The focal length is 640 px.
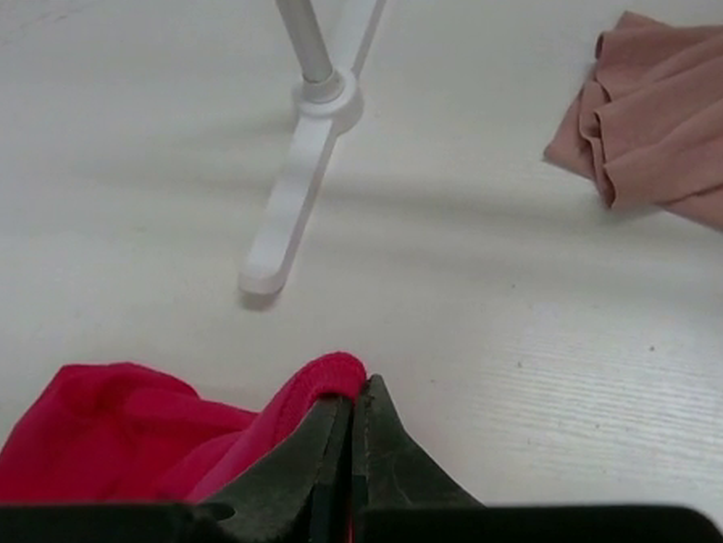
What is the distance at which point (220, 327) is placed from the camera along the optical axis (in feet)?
1.62

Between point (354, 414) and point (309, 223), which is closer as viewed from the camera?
point (354, 414)

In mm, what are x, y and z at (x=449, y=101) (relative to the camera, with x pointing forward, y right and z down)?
(541, 74, -142)

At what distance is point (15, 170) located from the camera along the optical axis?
2.038 ft

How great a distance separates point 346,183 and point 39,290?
27.8 cm

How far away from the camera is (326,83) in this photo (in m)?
0.52

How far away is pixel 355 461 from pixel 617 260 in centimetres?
39.8

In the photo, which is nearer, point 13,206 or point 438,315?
point 438,315

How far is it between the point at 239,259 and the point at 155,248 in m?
0.08

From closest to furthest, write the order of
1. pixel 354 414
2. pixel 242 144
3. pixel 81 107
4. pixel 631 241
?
1. pixel 354 414
2. pixel 631 241
3. pixel 242 144
4. pixel 81 107

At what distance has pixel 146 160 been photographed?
0.59 meters

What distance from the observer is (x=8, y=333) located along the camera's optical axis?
0.54 metres

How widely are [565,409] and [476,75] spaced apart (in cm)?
29.3

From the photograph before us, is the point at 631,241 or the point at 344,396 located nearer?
the point at 344,396

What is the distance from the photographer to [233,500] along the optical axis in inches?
3.04

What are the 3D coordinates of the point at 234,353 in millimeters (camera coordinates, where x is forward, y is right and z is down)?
(481, -95, 62)

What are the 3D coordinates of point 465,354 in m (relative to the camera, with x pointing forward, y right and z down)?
(0.440, 0.073, 0.058)

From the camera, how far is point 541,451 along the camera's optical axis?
1.312ft

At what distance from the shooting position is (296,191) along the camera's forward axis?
0.51 meters

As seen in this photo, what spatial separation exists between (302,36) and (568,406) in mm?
325

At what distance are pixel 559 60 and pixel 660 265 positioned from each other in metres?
0.20

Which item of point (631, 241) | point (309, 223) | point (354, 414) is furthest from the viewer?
point (309, 223)

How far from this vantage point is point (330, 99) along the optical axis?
1.741ft
